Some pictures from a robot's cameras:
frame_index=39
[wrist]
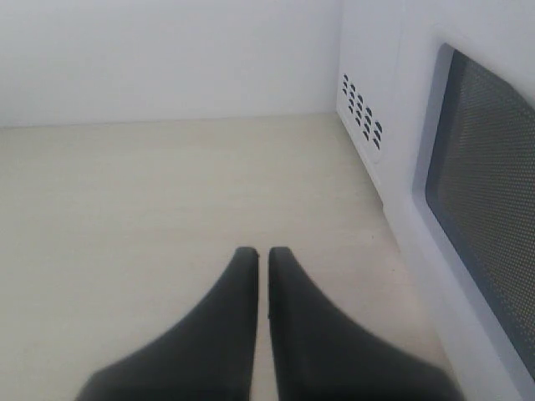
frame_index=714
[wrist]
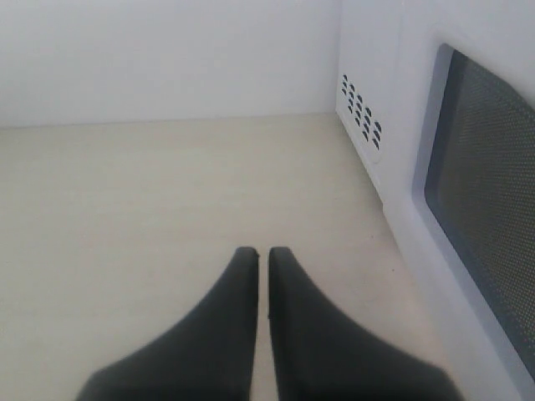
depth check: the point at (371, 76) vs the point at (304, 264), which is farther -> When the point at (371, 76) and the point at (304, 264) are compared by camera distance, the farther is the point at (371, 76).
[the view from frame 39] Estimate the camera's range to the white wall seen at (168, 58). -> The range from the camera to the white wall seen at (168, 58) is 61.6 cm.
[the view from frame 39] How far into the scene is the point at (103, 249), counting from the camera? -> Looking through the camera, the point at (103, 249) is about 42.3 cm away.
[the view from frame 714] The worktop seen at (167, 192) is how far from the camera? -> From the lens, the worktop seen at (167, 192) is about 50.5 cm away.
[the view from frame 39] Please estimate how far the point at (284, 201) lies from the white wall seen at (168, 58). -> The actual distance between the point at (284, 201) and the white wall seen at (168, 58) is close to 30.0 cm.
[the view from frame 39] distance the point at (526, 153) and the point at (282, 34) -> The 3D distance between the point at (526, 153) and the point at (282, 34) comes to 45.1 cm.
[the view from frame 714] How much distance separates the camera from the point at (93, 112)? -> In camera coordinates, the point at (93, 112) has a depth of 66.8 cm.
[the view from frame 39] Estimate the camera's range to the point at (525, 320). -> The point at (525, 320) sits 21.4 cm from the camera.
